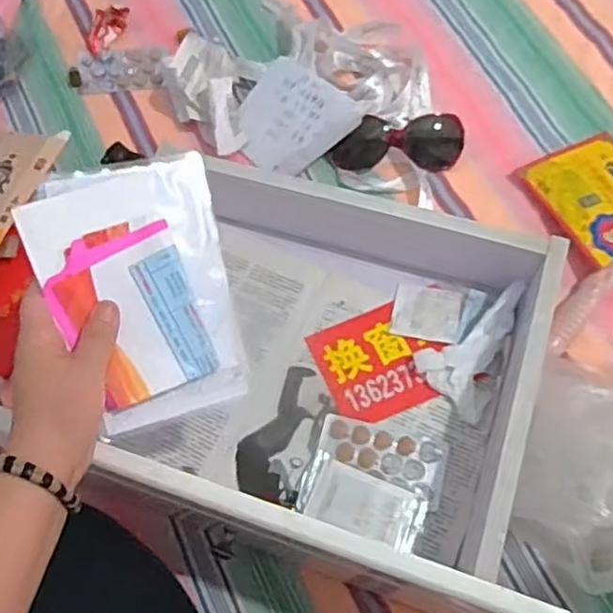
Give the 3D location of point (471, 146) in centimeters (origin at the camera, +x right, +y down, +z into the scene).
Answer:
(17.2, -16.8, 72.1)

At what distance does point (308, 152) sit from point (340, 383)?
24.9 centimetres

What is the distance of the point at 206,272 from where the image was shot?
456mm

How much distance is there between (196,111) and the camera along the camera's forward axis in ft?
2.38

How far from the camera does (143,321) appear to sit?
0.43 metres

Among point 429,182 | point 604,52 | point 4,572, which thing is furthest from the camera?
point 604,52

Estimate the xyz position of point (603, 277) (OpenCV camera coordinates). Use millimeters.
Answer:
(276, -26, 643)

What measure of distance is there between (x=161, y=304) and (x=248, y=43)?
1.524 ft

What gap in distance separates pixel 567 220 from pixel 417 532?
334 millimetres

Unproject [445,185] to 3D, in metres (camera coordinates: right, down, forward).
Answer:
(0.141, -0.123, 0.695)

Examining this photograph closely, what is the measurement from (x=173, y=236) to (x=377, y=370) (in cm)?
25.1

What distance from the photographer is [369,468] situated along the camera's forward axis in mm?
569

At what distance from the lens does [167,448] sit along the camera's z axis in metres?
0.57

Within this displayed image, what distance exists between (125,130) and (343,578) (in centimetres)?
52.5

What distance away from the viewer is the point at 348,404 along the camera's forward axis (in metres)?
0.59

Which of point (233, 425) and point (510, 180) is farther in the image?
point (510, 180)

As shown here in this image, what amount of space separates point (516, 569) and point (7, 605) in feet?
1.32

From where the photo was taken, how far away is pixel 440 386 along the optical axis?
1.948 feet

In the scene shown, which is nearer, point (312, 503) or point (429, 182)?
point (312, 503)

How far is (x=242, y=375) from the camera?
1.542 ft

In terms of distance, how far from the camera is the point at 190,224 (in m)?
0.45

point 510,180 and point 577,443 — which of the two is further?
point 510,180

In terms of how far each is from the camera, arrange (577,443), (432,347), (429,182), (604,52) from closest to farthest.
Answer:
(577,443) → (432,347) → (429,182) → (604,52)
